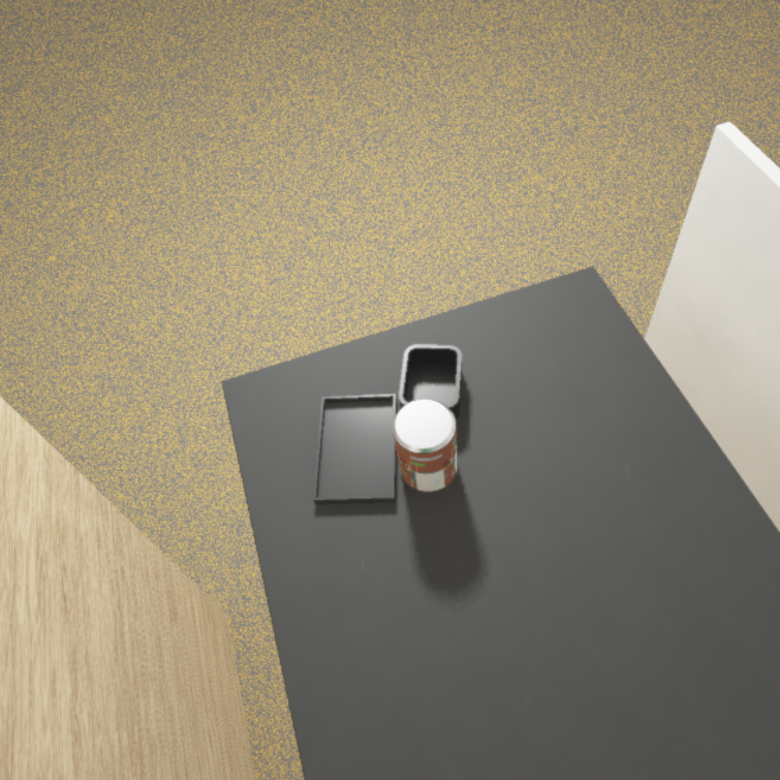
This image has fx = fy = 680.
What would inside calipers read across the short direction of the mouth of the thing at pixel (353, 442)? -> 9.7 centimetres
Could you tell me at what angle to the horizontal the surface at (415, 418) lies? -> 0 degrees
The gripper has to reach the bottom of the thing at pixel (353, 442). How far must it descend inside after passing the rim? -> 1.1 centimetres
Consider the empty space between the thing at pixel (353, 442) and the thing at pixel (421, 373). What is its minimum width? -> 0.7 centimetres
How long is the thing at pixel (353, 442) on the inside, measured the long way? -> 15.0 centimetres
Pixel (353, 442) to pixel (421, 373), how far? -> 14.1 centimetres
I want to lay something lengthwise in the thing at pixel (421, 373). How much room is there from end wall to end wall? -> 9.2 centimetres
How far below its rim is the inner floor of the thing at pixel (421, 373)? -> 3.7 centimetres
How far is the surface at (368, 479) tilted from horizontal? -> 0 degrees
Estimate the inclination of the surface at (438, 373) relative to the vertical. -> 90 degrees
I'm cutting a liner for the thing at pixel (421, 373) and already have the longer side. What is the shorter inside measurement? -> 6.9 centimetres
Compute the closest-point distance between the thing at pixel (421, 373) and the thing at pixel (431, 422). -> 2.8 centimetres
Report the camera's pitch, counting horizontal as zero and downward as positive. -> 55 degrees
